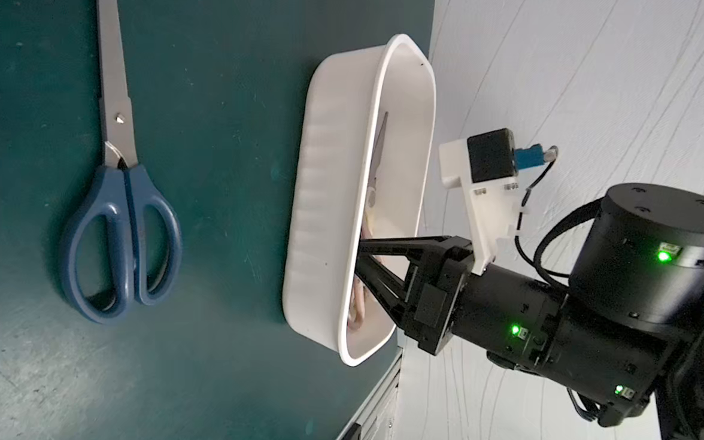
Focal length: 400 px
**How far into the scene is point [328, 44], counting from the camera, in cm? Digits only.**
34.9

**whats closer to the camera point [262, 313] or point [228, 288]**
point [228, 288]

**Which one is more distant from the lens: point [698, 254] or point [547, 370]?**
point [547, 370]

**How far into the scene is point [657, 384], counting from the camera, in cm? Digits only.**
27.2

**Distance, point [328, 44] to point [698, 254], in cm? Digits only.**
26.7

**Straight-line distance, point [547, 370] to point [262, 313], in cm? Digits only.**
19.8

